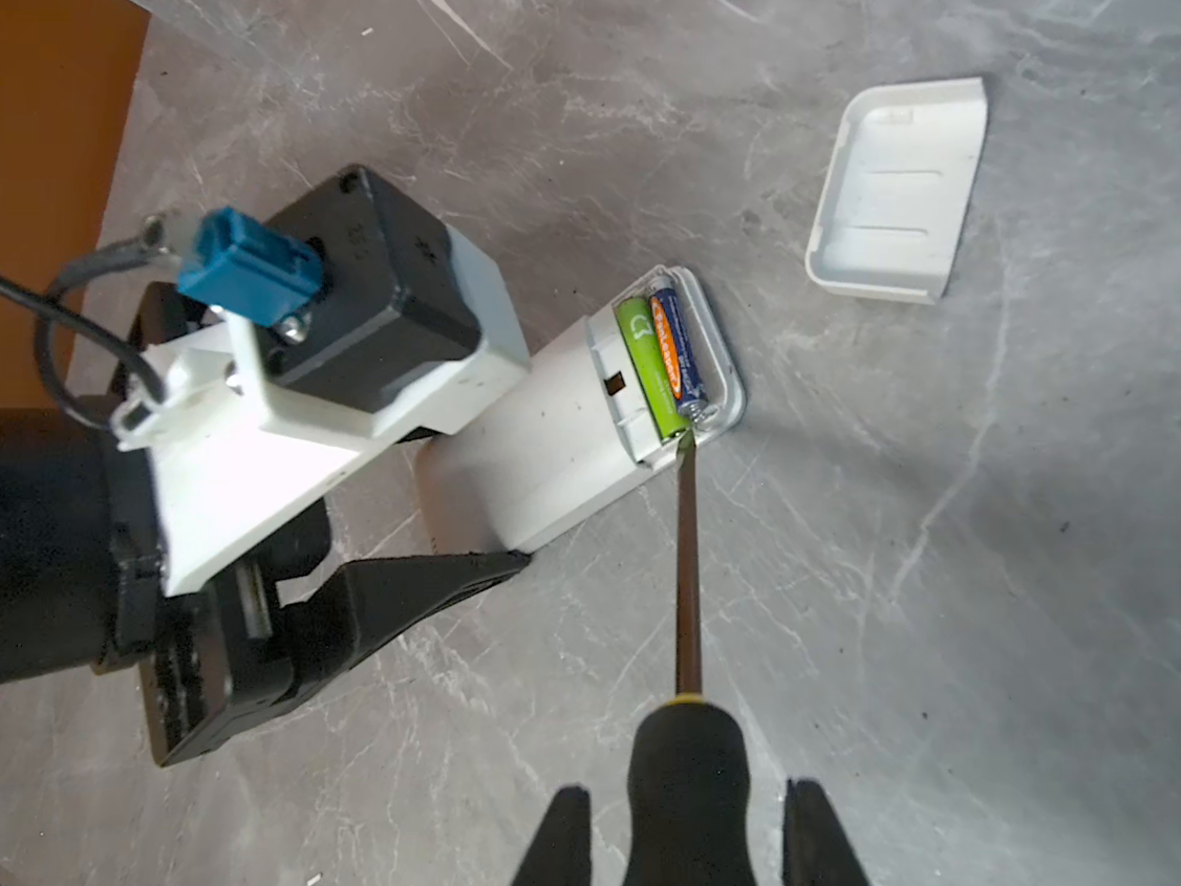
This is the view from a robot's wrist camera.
[request] In a list sorted by decreasing x-coordinate, would an object exactly at the image centre come before or after the loose white cover @ (897, 190)?
[reply] after
[request] Which side of the image, left or right, is nearer to the loose white cover @ (897, 190)?
[reply] right
